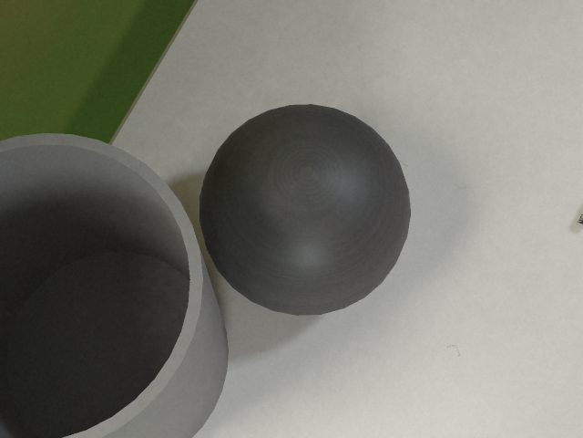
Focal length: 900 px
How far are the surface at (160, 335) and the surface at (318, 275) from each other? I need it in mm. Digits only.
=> 72
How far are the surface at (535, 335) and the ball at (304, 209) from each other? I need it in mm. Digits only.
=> 106
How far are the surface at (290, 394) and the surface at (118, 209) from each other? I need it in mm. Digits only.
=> 88
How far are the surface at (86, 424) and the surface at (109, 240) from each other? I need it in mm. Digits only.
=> 61
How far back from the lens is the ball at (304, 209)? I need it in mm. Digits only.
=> 252
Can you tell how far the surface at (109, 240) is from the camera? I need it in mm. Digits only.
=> 298
